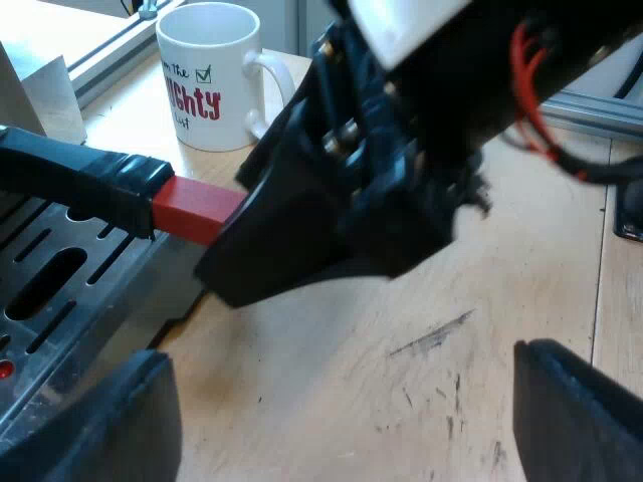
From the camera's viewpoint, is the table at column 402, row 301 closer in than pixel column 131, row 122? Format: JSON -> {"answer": true}
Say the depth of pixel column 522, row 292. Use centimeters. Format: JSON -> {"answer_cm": 41.5}
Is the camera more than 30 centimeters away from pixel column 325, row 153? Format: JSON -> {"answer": false}
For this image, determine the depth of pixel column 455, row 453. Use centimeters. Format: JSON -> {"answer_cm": 32.9}
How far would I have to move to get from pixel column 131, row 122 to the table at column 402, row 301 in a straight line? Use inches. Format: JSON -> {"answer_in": 12.1}
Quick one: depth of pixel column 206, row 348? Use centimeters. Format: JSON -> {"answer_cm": 37.3}
